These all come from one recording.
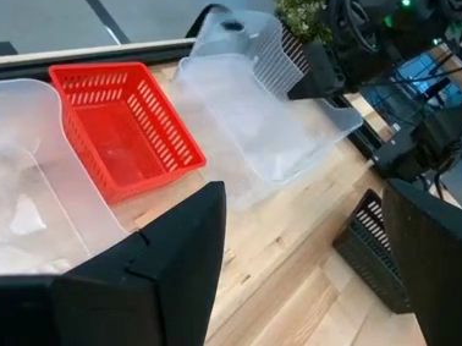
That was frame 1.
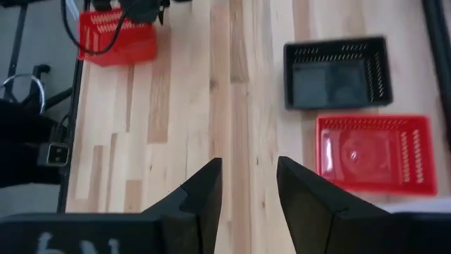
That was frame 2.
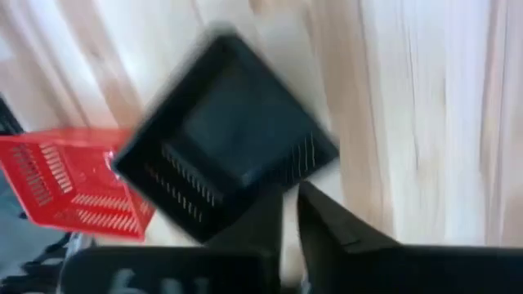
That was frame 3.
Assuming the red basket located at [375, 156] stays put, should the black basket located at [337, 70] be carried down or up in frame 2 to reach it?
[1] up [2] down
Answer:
[2] down
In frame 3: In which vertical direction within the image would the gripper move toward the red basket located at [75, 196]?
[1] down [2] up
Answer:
[1] down
